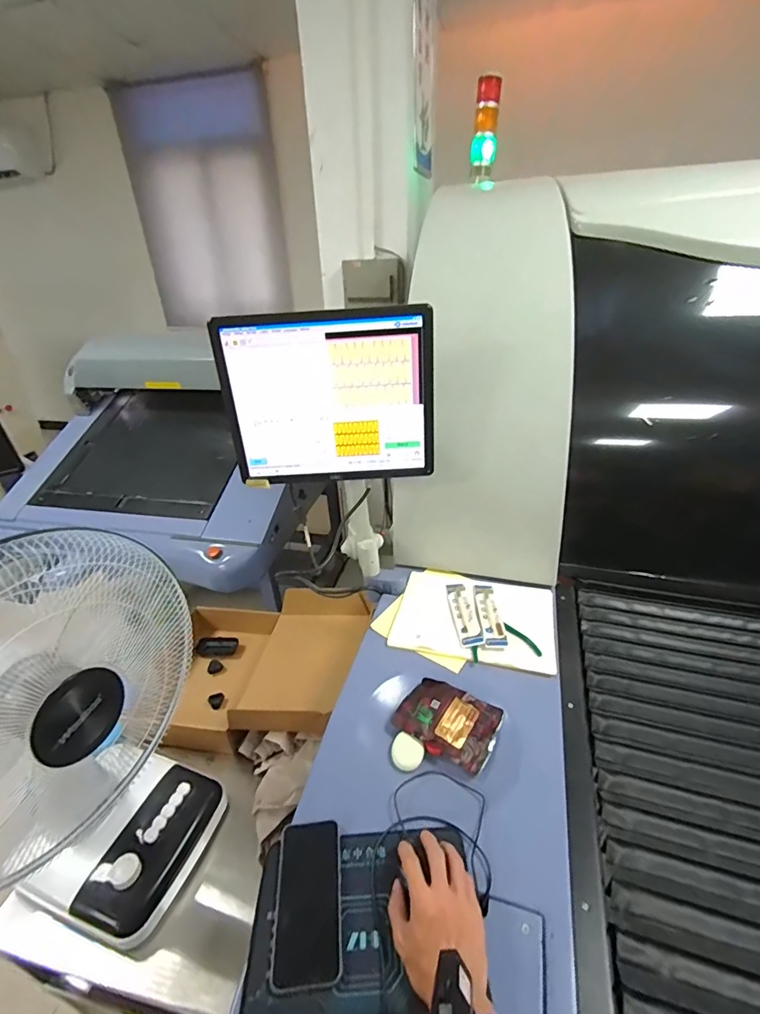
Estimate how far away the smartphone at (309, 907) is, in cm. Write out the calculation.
Opposite edges: (305, 824), (305, 992)
Actual span across the line of sight ≈ 20.0 cm
Span in pixels = 992 - 824 = 168 px
Focal length ≈ 460 px
Depth = focal length * actual span / span in pixels = 460 * 20.0 / 168 = 54.8 cm
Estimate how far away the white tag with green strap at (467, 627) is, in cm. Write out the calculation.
Opposite edges: (456, 583), (475, 661)
Actual span across the line of sight ≈ 16.5 cm
Span in pixels = sqrt((475 - 456)^2 + (661 - 583)^2) = 80 px
Depth = focal length * actual span / span in pixels = 460 * 16.5 / 80 = 94.9 cm
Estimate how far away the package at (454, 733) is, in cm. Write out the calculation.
Opposite edges: (402, 700), (494, 745)
Actual span across the line of sight ≈ 17.0 cm
Span in pixels = sqrt((494 - 402)^2 + (745 - 700)^2) = 102 px
Depth = focal length * actual span / span in pixels = 460 * 17.0 / 102 = 76.7 cm
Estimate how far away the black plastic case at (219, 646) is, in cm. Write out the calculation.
Opposite edges: (194, 648), (239, 647)
Actual span across the line of sight ≈ 12.5 cm
Span in pixels = sqrt((239 - 194)^2 + (648 - 647)^2) = 45 px
Depth = focal length * actual span / span in pixels = 460 * 12.5 / 45 = 127.8 cm
